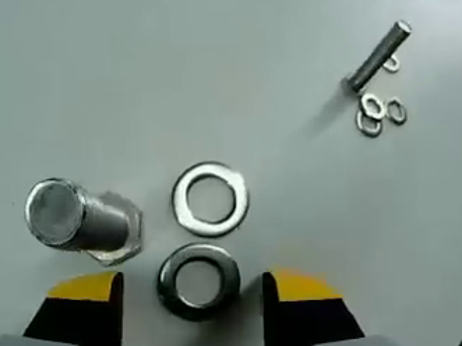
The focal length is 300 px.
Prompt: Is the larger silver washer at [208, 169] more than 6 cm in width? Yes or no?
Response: No.

